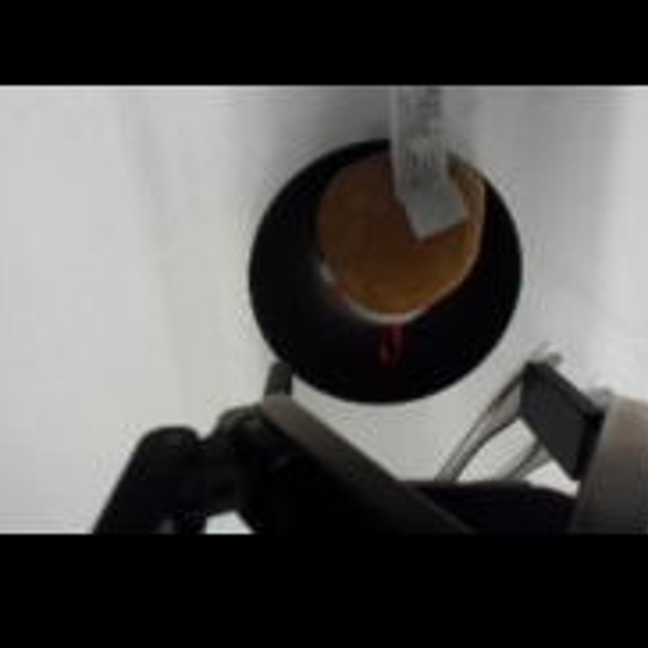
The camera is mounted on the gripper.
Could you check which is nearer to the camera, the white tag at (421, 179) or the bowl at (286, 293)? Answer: Looks like the white tag.
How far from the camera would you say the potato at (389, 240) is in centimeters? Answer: Approximately 23.5 cm.
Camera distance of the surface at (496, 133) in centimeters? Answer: Depth: 29.8 cm.
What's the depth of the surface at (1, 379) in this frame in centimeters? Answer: Around 36.8 cm.
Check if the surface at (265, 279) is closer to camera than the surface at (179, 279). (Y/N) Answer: Y
